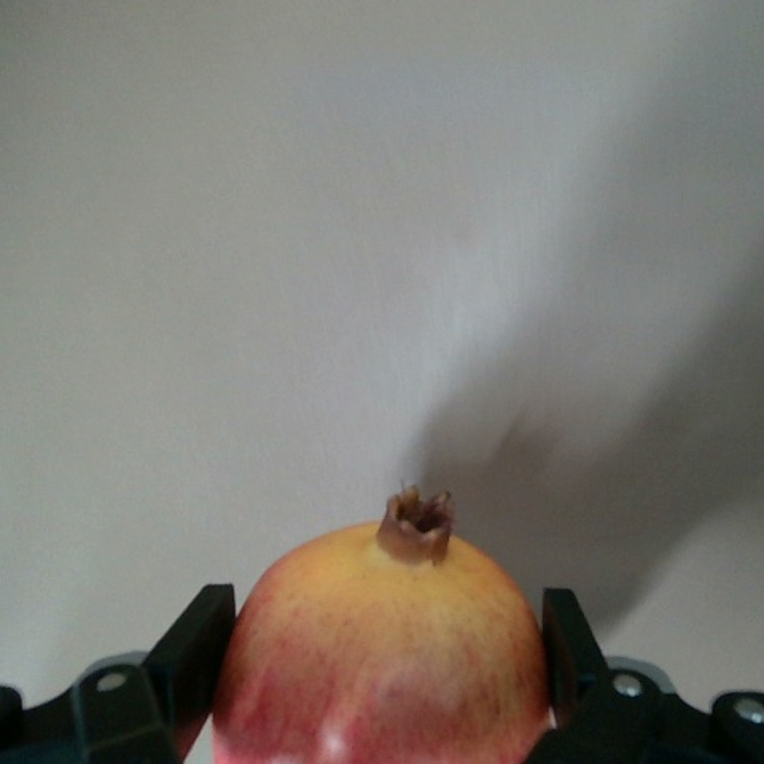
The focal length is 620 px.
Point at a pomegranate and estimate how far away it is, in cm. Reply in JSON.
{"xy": [389, 643], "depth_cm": 11.9}
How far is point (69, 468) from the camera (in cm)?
27.2
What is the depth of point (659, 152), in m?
0.17
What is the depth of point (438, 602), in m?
0.13
